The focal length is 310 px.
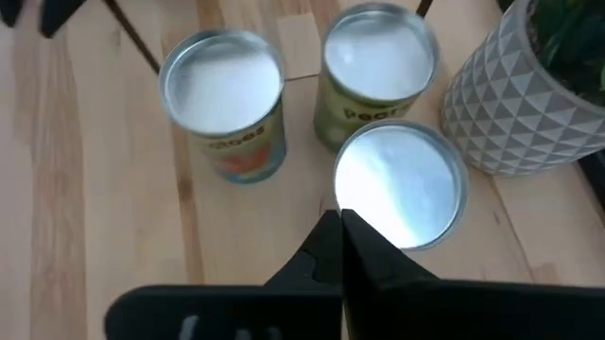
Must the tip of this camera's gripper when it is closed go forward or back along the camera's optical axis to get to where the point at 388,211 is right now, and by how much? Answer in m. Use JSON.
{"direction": "forward", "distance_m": 0.042}

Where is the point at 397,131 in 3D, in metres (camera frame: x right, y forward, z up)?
(0.049, 0.165, 0.022)

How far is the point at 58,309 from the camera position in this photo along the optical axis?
26.3cm

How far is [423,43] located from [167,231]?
10.23 inches

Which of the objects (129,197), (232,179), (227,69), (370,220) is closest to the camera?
(370,220)

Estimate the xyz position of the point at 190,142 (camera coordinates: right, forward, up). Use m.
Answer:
(-0.118, 0.312, 0.031)

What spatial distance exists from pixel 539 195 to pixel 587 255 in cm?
6.7

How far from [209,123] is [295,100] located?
0.174m

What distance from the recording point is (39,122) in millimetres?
313

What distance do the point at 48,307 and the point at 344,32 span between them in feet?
1.074

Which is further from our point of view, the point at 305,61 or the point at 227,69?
the point at 305,61

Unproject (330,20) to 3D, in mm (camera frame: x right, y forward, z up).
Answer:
(28, 362, 179)

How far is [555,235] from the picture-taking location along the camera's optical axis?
0.963 ft

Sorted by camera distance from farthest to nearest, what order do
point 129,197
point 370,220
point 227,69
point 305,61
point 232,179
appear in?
point 305,61 → point 129,197 → point 232,179 → point 227,69 → point 370,220

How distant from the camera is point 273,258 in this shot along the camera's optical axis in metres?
0.280

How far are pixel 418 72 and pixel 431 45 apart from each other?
0.80 inches

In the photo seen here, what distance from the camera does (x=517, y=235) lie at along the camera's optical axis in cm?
29.3

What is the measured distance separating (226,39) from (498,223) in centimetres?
28.9

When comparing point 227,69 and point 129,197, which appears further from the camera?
point 129,197

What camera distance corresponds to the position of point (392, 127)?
6.55 inches

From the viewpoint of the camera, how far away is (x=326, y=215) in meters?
0.101

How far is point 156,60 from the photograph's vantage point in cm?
33.6

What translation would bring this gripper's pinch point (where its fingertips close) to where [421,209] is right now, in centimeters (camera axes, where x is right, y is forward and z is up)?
(4.6, 4.2, 0.0)

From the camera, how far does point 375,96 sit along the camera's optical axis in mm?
173

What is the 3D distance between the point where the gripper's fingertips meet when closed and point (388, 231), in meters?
0.050

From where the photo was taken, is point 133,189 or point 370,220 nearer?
point 370,220

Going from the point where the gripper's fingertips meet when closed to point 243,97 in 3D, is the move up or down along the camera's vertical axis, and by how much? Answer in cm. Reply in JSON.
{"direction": "up", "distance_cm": 6.0}
